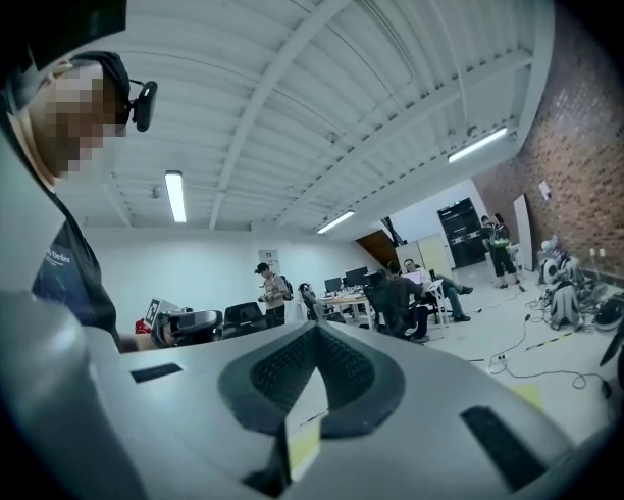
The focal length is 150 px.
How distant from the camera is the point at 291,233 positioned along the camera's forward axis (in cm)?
421.7

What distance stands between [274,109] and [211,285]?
301.3 centimetres

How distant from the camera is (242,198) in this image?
2.63m

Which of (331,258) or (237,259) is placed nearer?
(237,259)

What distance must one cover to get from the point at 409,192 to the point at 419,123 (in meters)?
1.86

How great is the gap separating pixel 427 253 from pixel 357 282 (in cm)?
335.0

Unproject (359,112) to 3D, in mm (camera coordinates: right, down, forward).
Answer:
(540, -1591, 1387)

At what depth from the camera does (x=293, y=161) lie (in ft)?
6.72

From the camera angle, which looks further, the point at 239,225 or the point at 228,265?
the point at 239,225

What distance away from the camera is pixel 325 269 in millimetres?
4560

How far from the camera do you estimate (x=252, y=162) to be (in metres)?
1.89

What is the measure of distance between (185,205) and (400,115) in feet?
11.92

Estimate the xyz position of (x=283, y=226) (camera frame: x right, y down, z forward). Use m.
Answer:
(-0.765, -0.654, 4.144)

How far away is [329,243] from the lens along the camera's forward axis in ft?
16.65

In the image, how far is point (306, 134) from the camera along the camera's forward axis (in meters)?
1.62

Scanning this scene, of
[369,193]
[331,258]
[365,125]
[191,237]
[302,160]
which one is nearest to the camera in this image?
[365,125]

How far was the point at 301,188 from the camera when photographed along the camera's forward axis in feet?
8.96

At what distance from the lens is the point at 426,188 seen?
2818 mm

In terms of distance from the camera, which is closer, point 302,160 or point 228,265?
point 302,160

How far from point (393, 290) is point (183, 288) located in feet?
11.19

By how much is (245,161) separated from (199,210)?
1.55 m

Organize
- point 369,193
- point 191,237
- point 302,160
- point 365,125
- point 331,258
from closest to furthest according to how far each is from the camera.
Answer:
point 365,125
point 302,160
point 191,237
point 369,193
point 331,258

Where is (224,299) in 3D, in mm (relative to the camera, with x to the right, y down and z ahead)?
(-1720, 976, 2755)
